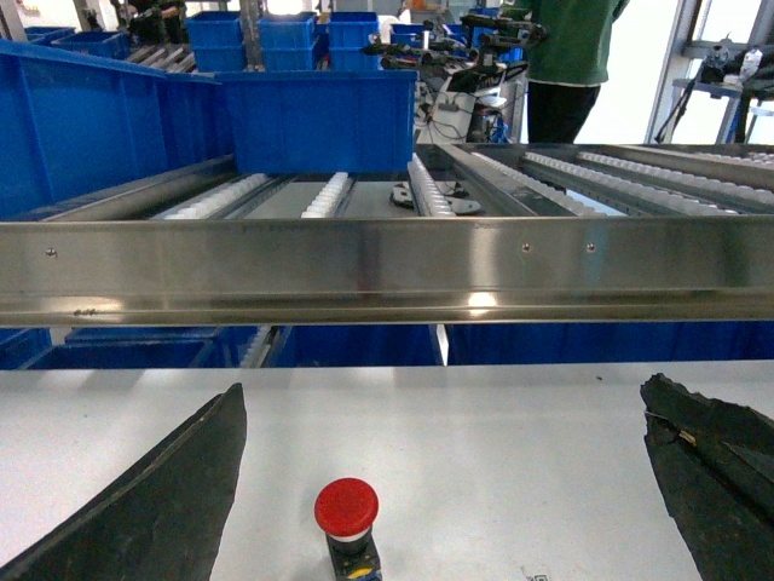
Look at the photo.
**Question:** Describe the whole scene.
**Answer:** Two dark gripper fingers reach in from the left and right over a white surface, where a small black object with a round red top stands. Behind it is a metal-framed rack with rows of pale rollers and several blue bins. A person in a green top and dark trousers is partly visible in the background.

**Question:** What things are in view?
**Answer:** Gripper fingers, a red-topped black object, a white surface, a metal roller rack, blue bins, part of a person

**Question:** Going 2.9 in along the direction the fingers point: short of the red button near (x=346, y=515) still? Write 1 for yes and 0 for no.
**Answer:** 1

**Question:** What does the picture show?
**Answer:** A small object with a round red top and a black body stands on a white surface between two dark gripper fingers, with a metal rack and blue bins behind it.

